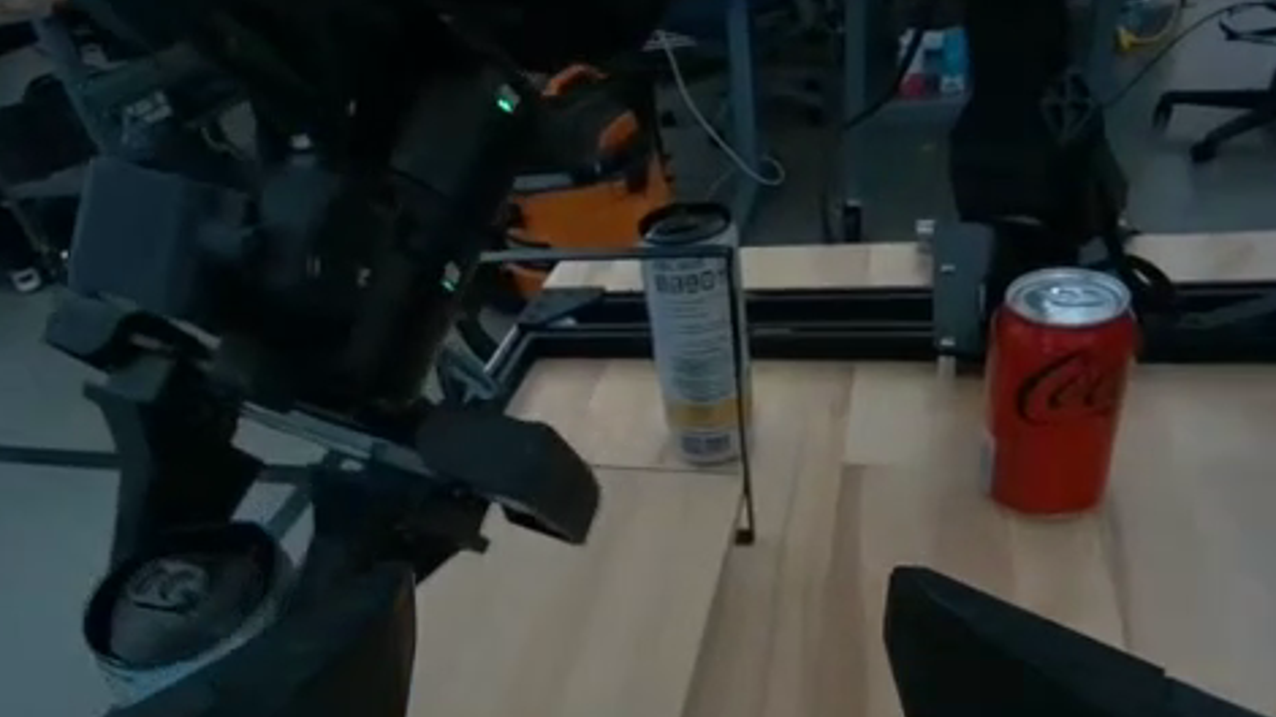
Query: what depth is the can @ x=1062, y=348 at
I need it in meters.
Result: 0.412
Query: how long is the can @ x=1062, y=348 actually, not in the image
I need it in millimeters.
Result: 132
